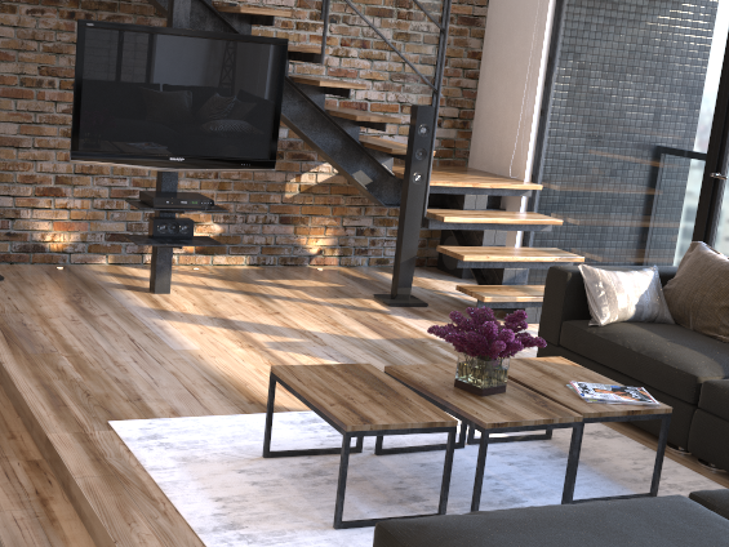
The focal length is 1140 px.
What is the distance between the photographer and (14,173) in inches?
271

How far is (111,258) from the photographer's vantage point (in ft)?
23.9

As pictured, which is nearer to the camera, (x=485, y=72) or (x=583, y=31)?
(x=583, y=31)

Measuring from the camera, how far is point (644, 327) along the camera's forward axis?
209 inches

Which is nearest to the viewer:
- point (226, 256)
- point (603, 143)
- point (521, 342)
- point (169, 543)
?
point (169, 543)

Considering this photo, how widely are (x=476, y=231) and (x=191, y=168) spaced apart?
1.93m

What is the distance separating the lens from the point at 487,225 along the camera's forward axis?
23.7 ft

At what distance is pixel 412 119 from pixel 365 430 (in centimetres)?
361

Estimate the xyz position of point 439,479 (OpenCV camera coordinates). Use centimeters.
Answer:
(27, 75, 415)

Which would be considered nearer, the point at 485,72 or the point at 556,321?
the point at 556,321

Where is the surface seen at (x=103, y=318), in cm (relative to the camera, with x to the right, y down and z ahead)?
(-137, 23, 593)

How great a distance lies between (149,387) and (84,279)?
84.0 inches

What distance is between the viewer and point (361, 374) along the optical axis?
4121 millimetres

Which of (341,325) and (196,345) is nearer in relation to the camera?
(196,345)

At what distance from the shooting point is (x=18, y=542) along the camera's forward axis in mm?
3480

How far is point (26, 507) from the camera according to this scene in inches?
147

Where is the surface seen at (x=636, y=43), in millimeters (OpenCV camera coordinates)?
(1594, -1352, 6914)

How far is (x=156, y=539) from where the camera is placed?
339 cm

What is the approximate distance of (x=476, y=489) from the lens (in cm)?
377

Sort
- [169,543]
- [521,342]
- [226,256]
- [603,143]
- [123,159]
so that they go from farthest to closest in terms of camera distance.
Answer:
[226,256], [603,143], [123,159], [521,342], [169,543]

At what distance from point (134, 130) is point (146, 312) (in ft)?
3.27

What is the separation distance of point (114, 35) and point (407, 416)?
10.6ft

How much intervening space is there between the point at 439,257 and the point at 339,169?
1.31 m
